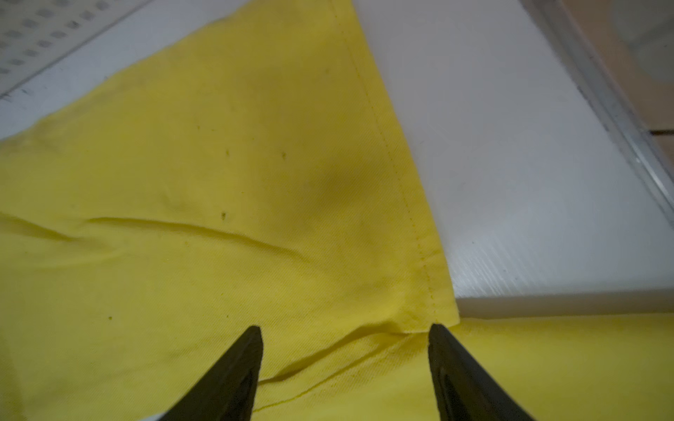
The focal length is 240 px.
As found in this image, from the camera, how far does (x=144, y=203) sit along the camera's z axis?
0.158 meters

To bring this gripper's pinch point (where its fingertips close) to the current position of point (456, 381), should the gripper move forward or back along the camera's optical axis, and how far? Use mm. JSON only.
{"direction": "back", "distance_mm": 18}

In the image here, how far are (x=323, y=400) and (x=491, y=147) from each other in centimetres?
18.3

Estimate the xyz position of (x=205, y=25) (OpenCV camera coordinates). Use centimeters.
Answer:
(-9.1, -11.3, 15.7)

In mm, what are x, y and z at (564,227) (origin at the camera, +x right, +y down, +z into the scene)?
(138, 12, 145)

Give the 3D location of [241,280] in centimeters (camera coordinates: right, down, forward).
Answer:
(-6.5, 4.4, 15.4)

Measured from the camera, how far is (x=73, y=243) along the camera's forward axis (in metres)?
0.162

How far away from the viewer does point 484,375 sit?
0.231 feet

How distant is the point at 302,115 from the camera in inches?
6.00

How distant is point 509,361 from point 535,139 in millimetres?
126

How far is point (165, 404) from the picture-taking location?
158 millimetres

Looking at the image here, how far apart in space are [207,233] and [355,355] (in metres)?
0.120

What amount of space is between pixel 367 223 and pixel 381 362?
0.080 meters

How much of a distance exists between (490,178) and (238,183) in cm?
16.0

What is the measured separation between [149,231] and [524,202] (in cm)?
24.3

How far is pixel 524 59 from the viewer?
0.146 m

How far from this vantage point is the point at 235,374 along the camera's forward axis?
0.076 m

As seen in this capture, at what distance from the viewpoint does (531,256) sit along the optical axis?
147 millimetres

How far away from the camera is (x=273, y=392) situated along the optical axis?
15.2cm

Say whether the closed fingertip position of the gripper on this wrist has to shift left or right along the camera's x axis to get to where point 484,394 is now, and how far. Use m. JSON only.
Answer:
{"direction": "right", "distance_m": 0.038}

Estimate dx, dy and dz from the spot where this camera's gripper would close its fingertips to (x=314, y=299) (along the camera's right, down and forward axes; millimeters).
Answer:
(-17, 5, 58)

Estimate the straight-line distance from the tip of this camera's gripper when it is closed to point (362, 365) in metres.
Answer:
0.067
